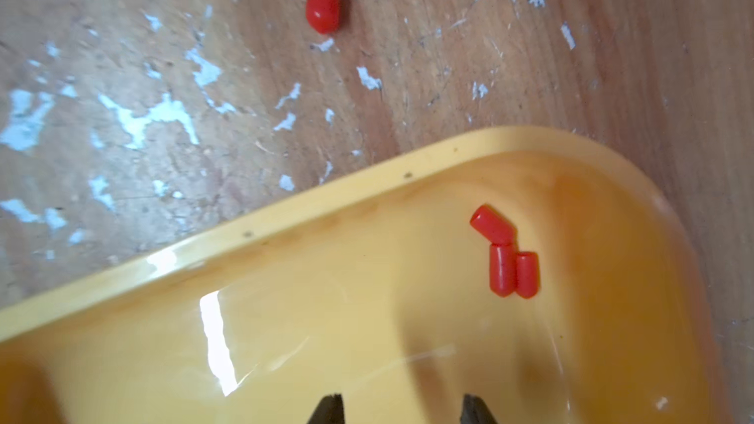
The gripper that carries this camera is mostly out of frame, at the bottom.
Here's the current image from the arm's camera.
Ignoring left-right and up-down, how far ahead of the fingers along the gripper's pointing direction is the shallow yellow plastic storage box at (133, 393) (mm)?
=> 30 mm along the approach axis.
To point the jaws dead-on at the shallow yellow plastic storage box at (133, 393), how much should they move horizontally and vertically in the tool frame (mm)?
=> The gripper should go 114 mm to the left and 28 mm down.
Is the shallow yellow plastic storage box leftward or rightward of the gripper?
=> Left for the shallow yellow plastic storage box.
